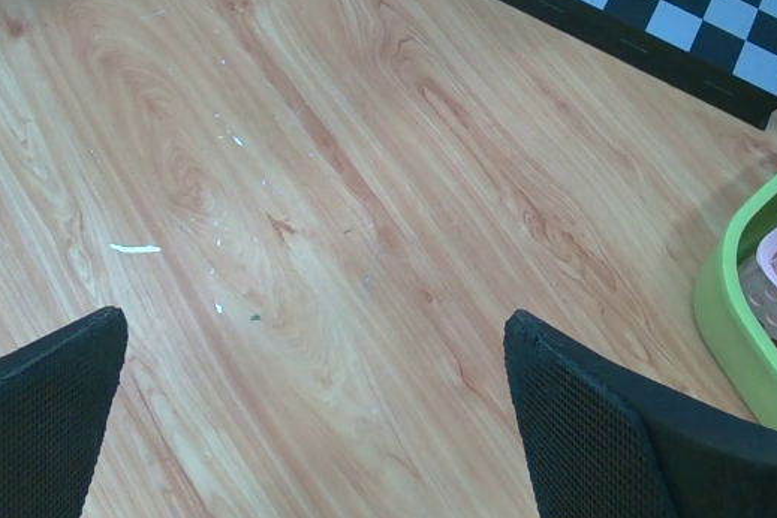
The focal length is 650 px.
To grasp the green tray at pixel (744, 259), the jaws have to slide right.
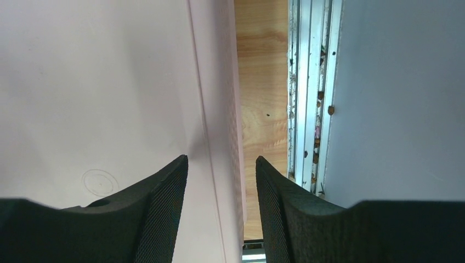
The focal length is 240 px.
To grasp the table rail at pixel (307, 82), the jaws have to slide right.
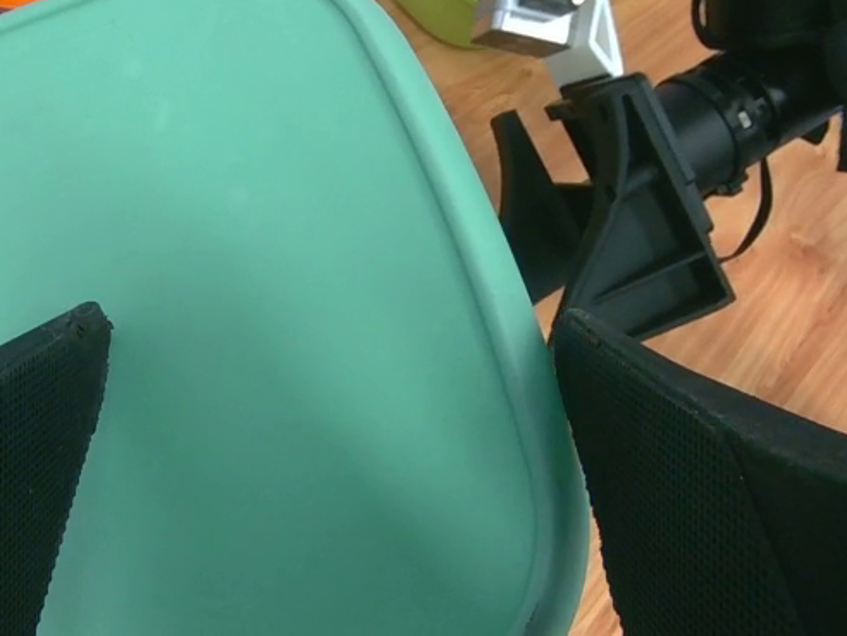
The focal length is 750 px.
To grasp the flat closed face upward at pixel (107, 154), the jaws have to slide left.
